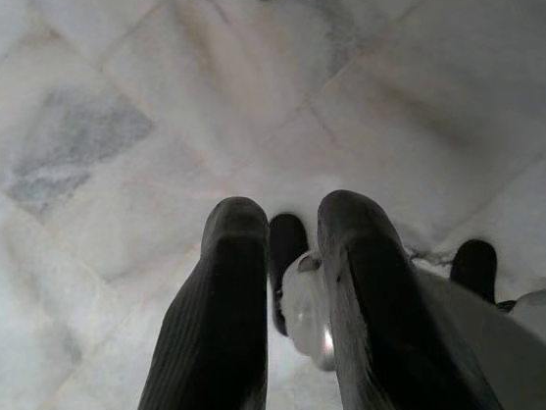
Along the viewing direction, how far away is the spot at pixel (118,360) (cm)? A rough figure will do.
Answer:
66 centimetres
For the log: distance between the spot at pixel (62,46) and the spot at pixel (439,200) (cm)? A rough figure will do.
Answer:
67 centimetres
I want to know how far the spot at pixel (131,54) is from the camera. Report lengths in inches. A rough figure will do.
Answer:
25 inches
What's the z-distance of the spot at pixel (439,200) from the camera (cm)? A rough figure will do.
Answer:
66 centimetres
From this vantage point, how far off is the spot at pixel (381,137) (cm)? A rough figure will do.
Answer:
65 centimetres
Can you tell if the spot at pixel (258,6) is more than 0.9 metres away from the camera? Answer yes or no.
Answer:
no
